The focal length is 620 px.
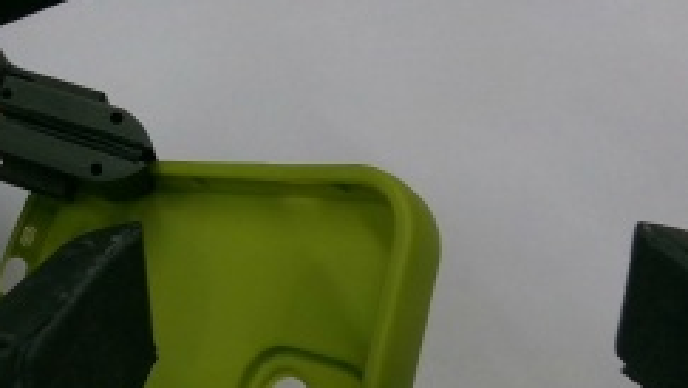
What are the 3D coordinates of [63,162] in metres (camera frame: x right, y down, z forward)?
(-0.068, -0.008, 0.148)

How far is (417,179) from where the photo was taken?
31.0 centimetres

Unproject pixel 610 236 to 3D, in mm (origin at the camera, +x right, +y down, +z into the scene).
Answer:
(117, 19, 272)

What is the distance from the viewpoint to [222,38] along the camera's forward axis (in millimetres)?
413

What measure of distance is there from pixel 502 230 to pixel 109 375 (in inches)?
8.86

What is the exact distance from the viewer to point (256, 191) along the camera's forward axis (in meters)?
0.139

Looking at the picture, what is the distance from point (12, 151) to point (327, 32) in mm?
277

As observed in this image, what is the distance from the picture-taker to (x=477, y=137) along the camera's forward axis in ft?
1.059

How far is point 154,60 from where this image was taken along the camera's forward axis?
1.335 ft

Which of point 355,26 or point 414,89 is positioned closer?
point 414,89

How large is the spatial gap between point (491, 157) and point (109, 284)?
0.828ft

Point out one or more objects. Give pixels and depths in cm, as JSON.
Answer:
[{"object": "case", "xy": [230, 290], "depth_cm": 13.8}]

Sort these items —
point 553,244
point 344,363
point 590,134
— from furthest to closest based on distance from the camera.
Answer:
point 590,134, point 553,244, point 344,363

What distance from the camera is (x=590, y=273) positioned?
0.262 metres

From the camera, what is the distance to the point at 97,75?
40.7 centimetres

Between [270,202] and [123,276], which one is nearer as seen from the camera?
[123,276]

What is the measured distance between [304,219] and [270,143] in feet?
0.712

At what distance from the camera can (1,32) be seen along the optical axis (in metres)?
0.459
